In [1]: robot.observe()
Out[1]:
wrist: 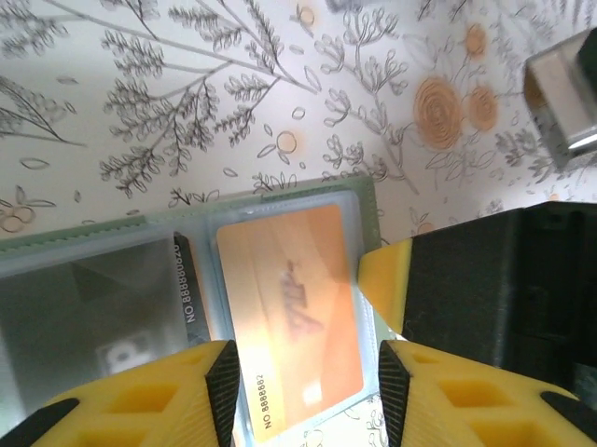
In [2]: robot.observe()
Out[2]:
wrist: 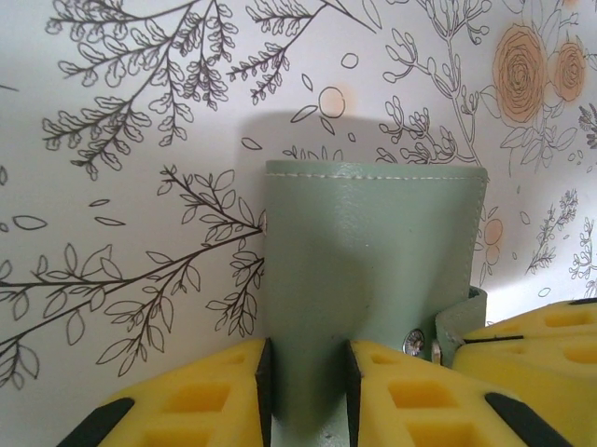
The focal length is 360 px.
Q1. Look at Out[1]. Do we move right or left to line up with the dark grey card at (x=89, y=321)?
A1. Left.

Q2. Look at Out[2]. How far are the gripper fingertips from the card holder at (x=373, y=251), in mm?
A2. 32 millimeters.

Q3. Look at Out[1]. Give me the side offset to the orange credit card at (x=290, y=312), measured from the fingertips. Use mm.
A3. Left: 7 millimeters.

